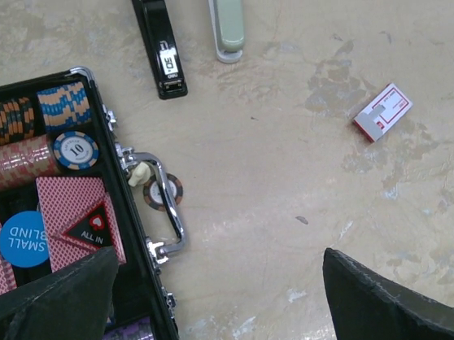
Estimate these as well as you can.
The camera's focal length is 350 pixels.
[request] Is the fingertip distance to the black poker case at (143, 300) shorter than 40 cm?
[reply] Yes
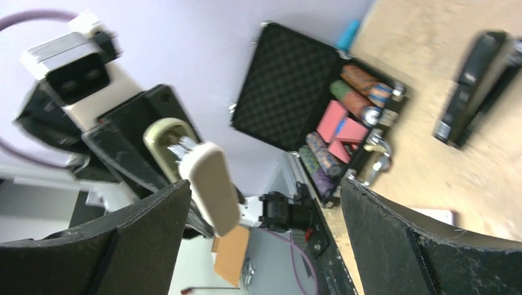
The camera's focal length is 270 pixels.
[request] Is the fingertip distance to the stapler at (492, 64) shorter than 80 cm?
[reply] Yes
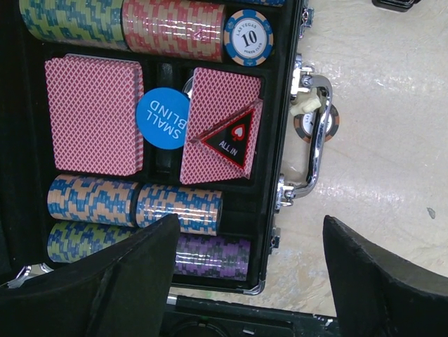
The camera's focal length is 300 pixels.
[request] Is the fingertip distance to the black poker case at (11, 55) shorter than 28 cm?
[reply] Yes
